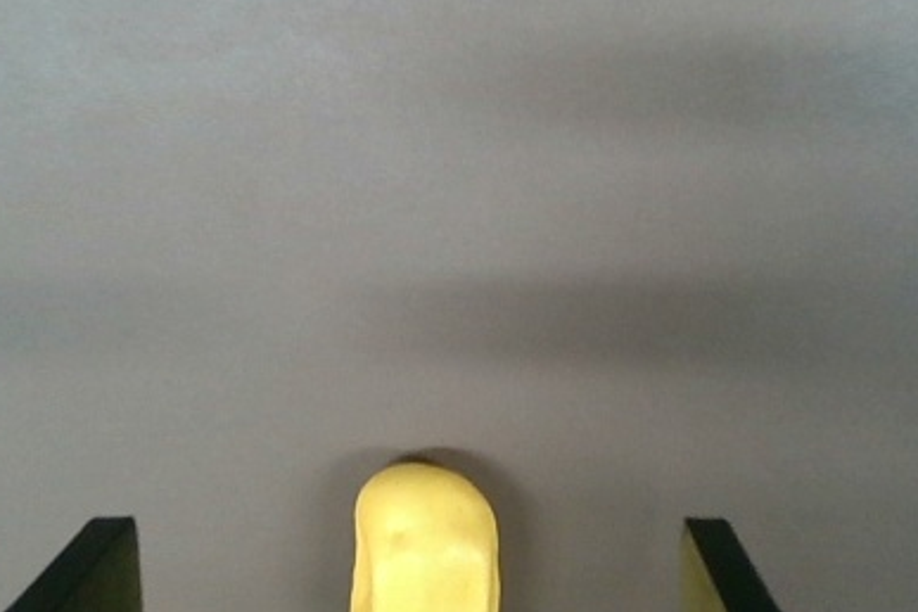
**Question:** gripper pushed 0.3 m where it points... still short of the potato at (428,584)?
**Answer:** no

